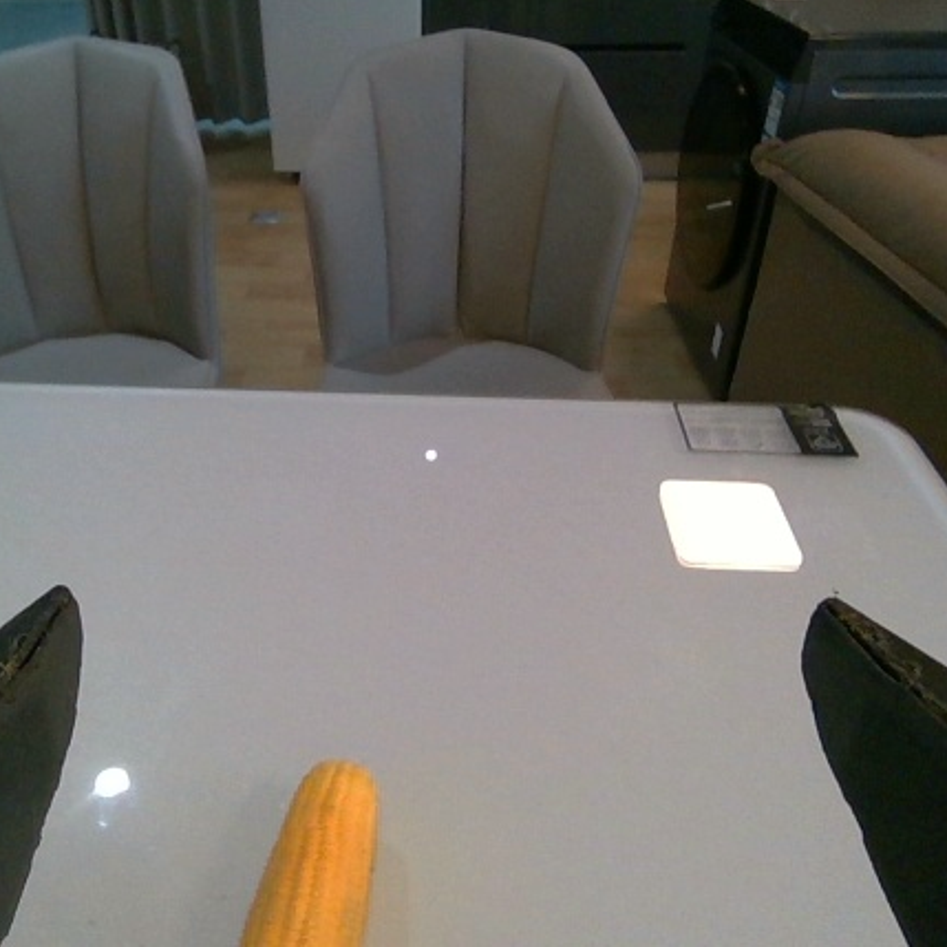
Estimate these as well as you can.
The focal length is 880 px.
How far should the end effector advance along its axis to be level with the corn at (318, 868)?
a. 15.0 cm
b. 61.9 cm
c. 30.5 cm
d. 125.6 cm
a.
What's the end-effector-frame vertical offset between the gripper's line and the corn at (318, 868)?
a. down by 27.6 cm
b. up by 27.6 cm
a.
how far left or right do the fingers have to go to be in line with the corn at (318, 868)
a. right by 3.0 cm
b. left by 3.0 cm
b.
